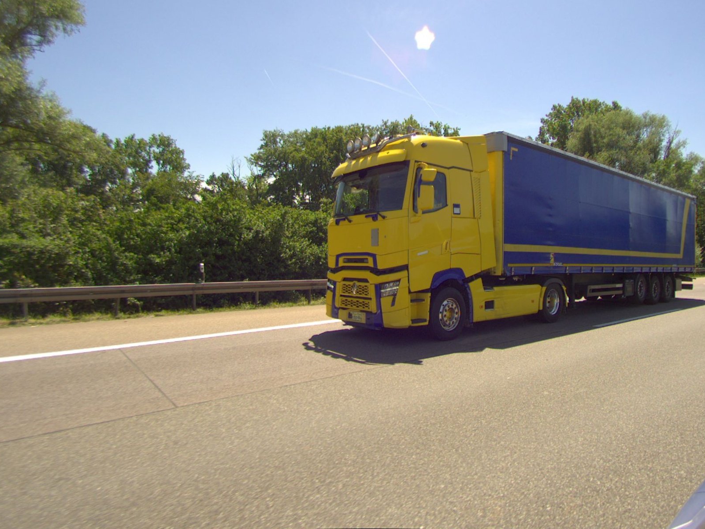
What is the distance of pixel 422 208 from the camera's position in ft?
25.7

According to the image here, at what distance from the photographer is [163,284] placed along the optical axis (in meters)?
13.7

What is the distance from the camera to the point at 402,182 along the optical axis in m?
9.73

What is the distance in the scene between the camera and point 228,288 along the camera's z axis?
44.6 feet

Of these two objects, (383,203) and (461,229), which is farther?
(383,203)

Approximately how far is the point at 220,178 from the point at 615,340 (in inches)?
3070

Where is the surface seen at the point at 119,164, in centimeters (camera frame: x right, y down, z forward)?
(-4076, -1686, 7843)

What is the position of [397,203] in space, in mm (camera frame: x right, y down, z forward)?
(878, -1149, 8412)

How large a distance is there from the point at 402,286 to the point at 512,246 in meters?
2.94

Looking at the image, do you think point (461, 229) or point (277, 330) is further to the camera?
point (277, 330)

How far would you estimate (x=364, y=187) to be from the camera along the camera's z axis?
979cm

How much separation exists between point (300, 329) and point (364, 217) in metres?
2.70

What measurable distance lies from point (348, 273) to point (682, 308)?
35.9 feet

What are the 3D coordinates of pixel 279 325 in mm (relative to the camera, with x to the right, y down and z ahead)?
(-1684, 1348, 10222)

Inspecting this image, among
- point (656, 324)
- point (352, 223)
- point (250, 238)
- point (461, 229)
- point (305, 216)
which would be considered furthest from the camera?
point (305, 216)

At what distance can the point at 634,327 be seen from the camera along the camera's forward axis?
9.47 metres

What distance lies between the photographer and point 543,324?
997 cm

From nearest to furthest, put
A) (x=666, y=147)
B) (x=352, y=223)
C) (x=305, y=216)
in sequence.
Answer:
(x=352, y=223)
(x=305, y=216)
(x=666, y=147)

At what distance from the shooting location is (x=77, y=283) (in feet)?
41.3

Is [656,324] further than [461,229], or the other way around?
[656,324]

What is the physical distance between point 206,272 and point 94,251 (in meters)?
3.38

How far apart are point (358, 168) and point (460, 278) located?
121 inches

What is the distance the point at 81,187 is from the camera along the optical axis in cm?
7822
